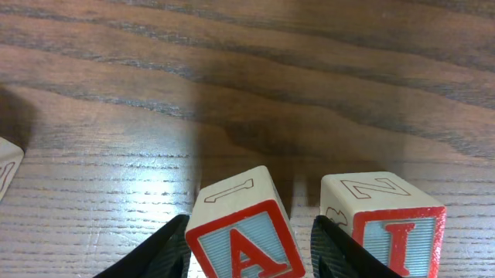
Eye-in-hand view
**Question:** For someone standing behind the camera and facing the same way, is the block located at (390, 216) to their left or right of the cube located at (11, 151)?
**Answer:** Right.

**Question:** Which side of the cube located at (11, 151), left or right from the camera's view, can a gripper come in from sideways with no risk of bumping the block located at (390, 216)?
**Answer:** Left.

